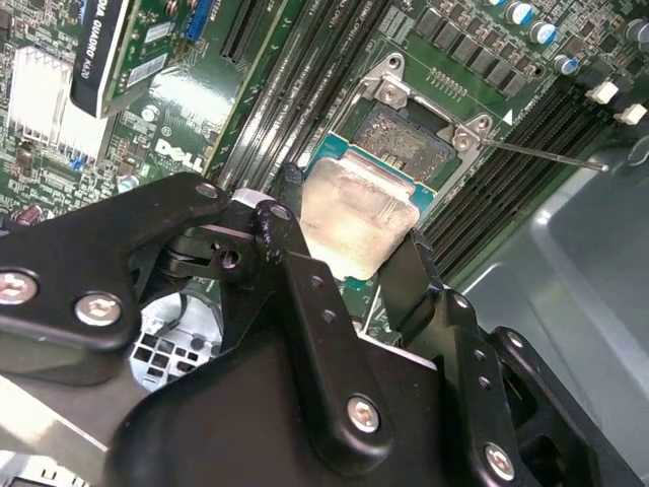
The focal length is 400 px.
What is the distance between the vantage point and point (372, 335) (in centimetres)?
29.6

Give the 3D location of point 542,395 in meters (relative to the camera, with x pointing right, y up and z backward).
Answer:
(0.053, -0.037, -0.096)

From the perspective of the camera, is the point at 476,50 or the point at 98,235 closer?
the point at 98,235

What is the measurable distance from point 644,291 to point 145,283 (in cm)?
18.9

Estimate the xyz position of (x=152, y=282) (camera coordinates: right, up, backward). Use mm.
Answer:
(-41, -10, -97)

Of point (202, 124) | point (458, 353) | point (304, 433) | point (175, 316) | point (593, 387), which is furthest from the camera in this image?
point (175, 316)

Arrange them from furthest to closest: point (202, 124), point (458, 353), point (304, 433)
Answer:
point (202, 124) → point (458, 353) → point (304, 433)

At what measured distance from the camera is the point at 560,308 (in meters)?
0.195

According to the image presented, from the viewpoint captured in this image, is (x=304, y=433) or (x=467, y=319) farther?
(x=467, y=319)

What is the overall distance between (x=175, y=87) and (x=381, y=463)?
19.1 centimetres

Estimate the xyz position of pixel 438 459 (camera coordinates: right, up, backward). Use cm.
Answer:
(2.0, -3.8, -7.0)

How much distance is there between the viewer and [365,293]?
0.273m

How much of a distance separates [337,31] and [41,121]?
0.497 ft

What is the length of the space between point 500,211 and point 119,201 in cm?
20.8

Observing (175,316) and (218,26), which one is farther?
(175,316)

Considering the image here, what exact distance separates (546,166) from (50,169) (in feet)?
0.897

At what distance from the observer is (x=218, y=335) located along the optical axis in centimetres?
31.8

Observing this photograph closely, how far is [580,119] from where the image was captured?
0.650ft

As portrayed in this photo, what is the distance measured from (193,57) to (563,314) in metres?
0.215

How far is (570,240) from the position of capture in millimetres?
208

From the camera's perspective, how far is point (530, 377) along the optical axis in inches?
3.92

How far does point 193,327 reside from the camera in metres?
0.311

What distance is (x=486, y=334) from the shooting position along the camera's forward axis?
0.115 meters
